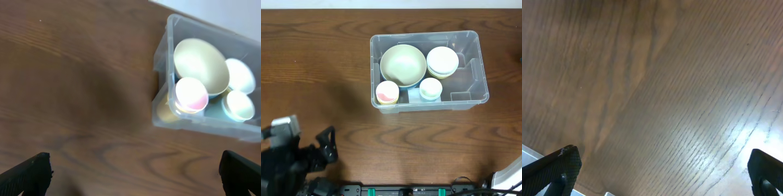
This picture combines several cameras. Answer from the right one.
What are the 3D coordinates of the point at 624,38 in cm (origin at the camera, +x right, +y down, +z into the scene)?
(-3.2, -6.9, 20.7)

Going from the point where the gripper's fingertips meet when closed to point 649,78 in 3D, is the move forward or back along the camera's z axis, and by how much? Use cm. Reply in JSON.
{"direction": "forward", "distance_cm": 11.9}

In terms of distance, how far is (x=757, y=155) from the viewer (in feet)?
0.28

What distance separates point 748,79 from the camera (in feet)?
0.64

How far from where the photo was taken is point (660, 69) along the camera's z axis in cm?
20.9

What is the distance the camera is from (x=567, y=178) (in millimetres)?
88

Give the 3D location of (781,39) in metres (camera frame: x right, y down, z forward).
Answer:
(0.138, -0.063, 0.180)

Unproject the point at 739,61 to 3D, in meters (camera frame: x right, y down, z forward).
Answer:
(0.098, -0.041, 0.192)

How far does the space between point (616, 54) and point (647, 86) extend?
54 millimetres

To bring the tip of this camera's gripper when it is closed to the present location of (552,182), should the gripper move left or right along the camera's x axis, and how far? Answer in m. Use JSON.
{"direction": "left", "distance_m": 0.052}

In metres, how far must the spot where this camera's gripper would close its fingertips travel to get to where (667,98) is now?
0.13

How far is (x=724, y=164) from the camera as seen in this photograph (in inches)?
8.94

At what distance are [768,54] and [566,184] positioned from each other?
21.6 cm

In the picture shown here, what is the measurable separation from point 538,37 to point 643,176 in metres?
0.23

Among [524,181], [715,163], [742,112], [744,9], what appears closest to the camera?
[524,181]

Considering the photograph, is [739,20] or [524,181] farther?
[739,20]

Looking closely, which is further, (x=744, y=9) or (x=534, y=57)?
(x=534, y=57)

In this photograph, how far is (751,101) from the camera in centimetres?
20.1

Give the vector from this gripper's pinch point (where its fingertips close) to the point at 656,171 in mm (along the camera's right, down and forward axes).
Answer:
(1, 68, 151)

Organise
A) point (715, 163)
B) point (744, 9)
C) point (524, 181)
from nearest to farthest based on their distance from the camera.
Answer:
point (524, 181)
point (744, 9)
point (715, 163)

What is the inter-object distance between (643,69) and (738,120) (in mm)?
131

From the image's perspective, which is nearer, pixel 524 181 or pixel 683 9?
pixel 524 181

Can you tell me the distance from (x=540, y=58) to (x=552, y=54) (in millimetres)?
18

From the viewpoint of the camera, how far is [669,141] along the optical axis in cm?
23.1

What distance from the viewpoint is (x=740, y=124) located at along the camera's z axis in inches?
8.28

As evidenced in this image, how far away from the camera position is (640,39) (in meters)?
0.20

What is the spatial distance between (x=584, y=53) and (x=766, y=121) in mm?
236
